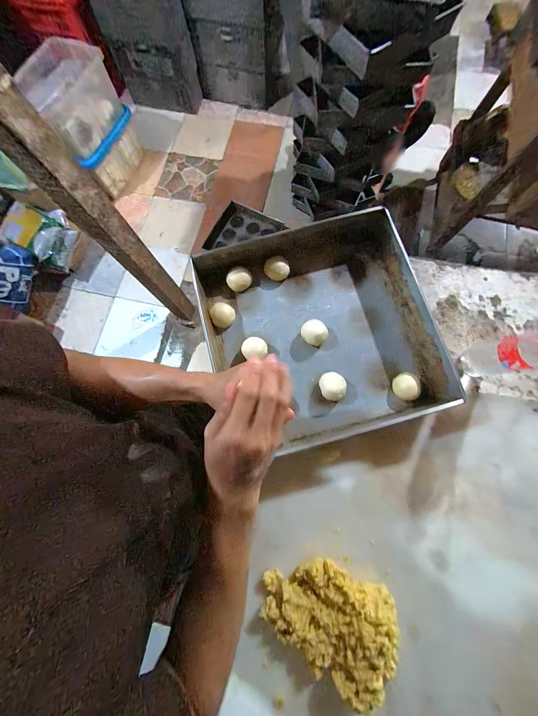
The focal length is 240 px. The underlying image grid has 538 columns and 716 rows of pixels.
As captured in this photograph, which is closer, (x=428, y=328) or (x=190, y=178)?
(x=428, y=328)

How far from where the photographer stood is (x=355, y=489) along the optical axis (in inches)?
17.98

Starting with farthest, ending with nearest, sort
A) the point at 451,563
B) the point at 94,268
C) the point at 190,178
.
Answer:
the point at 190,178
the point at 94,268
the point at 451,563

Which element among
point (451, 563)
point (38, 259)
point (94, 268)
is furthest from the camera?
point (94, 268)

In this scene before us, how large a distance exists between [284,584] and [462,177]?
6.476 feet

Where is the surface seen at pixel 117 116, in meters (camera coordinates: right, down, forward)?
(-0.992, -1.577, 1.565)

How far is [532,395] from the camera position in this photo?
0.493 meters

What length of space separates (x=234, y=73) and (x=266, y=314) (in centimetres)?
248.0

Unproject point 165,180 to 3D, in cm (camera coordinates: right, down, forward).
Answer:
(-77.3, -133.2, 179.6)

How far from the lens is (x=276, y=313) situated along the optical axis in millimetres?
529

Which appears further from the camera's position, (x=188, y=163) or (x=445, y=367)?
(x=188, y=163)

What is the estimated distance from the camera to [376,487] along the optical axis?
0.452 m

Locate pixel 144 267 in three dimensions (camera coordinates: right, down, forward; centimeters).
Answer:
(-49.6, -36.2, 95.4)

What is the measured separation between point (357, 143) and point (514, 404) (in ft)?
4.450

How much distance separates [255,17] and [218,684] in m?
2.802

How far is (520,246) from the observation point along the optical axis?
1.564m

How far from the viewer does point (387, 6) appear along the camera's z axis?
2.509 ft

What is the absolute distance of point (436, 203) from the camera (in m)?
1.525

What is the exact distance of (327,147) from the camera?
1231 mm

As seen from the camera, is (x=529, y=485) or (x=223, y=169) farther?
(x=223, y=169)

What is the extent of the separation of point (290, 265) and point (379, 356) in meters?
0.277

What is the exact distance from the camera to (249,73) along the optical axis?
6.003 ft

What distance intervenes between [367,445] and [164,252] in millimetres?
1681
